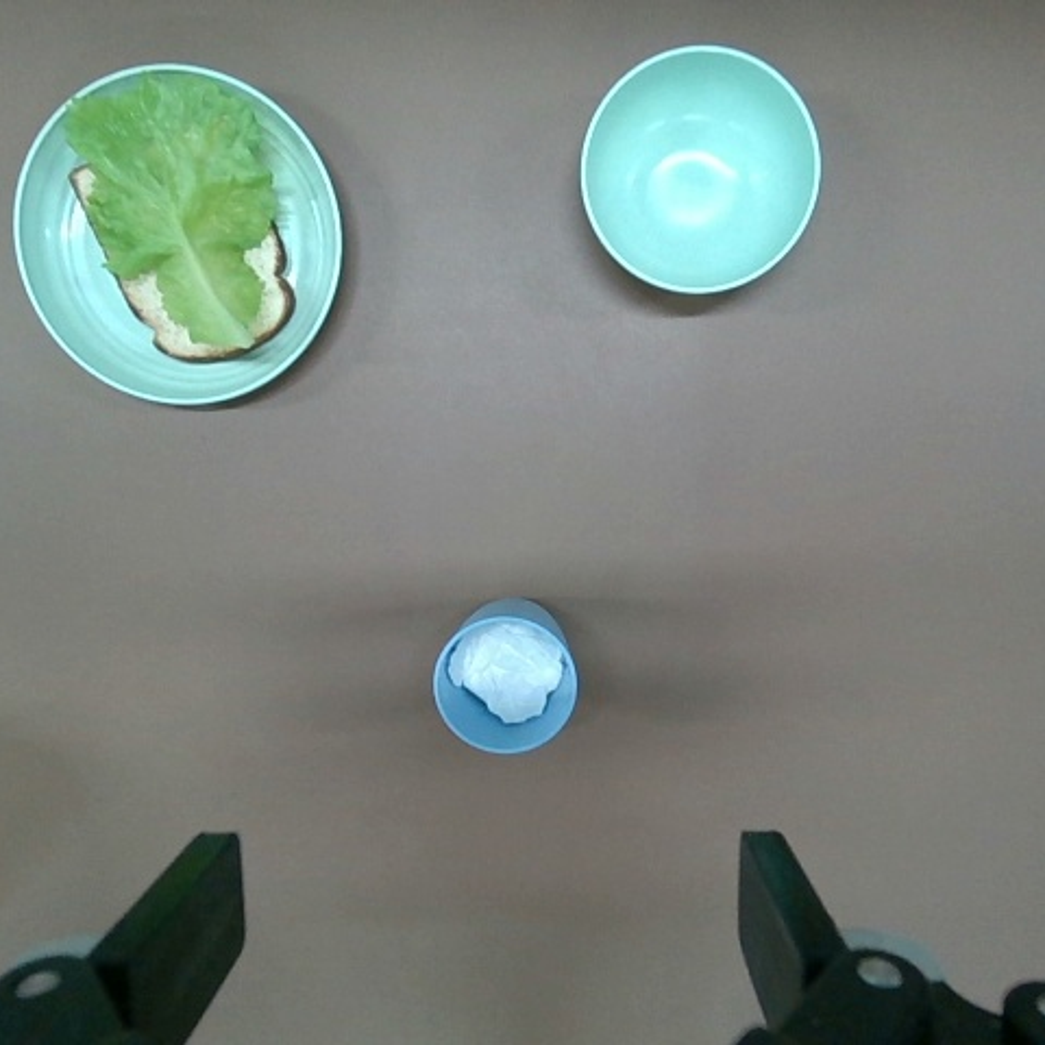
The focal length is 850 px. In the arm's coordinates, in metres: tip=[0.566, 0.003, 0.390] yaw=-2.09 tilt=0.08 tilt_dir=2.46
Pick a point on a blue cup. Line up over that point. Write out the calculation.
Blue cup: pixel (464, 712)
Going straight down, the gripper lands at: (539, 527)
Gap right in the picture ≈ -0.043 m
Gap up in the picture ≈ -0.097 m
Picture right, in the arm's axes = (cos(yaw), sin(yaw)) = (cos(-2.09), sin(-2.09)) = (-0.496, -0.868)
Picture up, in the arm's axes = (-sin(yaw), cos(yaw)) = (0.868, -0.496)
Move = gap right × picture right + gap up × picture up = -0.043 × (-0.496, -0.868) + (-0.097) × (0.868, -0.496) = (-0.063, 0.085) m
New position = tip + move = (0.566, 0.003) + (-0.063, 0.085) = (0.503, 0.088) m
Distance to move = √((-0.063)² + 0.085²) = 0.106 m
Lined up to begin with (within 0.02 m)? 0.106 ≥ 0.02, so no
